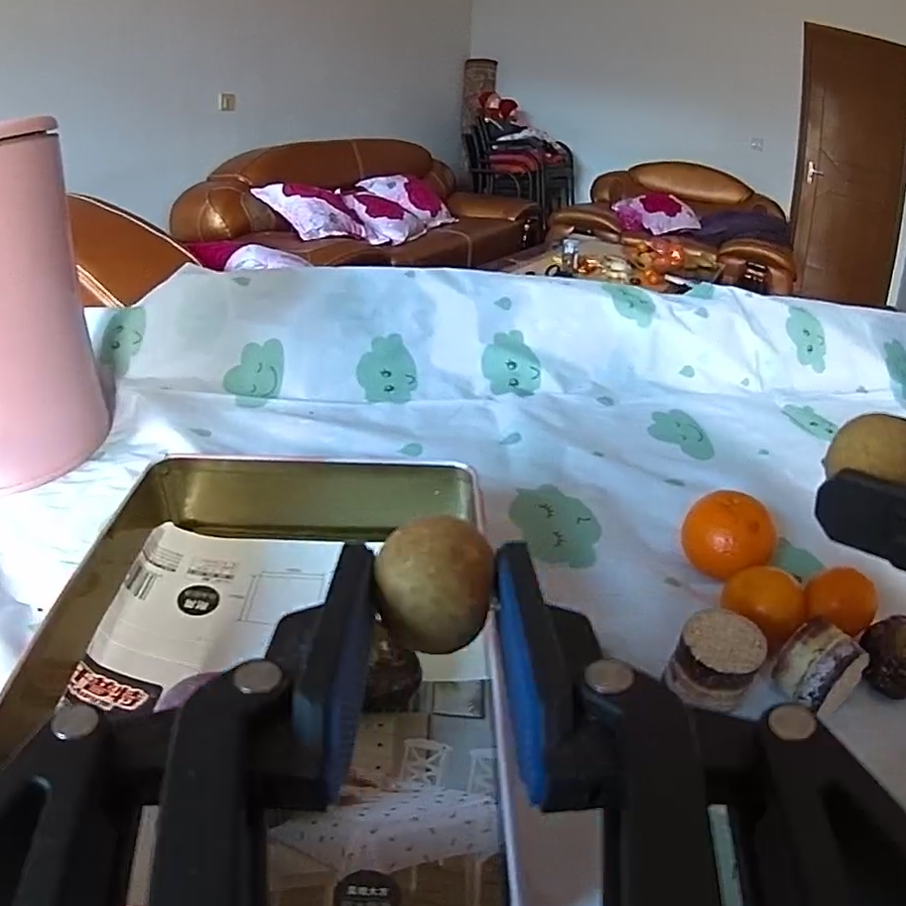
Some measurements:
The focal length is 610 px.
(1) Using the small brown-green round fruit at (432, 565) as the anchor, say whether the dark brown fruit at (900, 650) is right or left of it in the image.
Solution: right
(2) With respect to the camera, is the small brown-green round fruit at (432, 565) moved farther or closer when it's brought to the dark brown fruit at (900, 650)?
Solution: farther
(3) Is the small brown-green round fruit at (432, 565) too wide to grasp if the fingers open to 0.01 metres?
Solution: yes
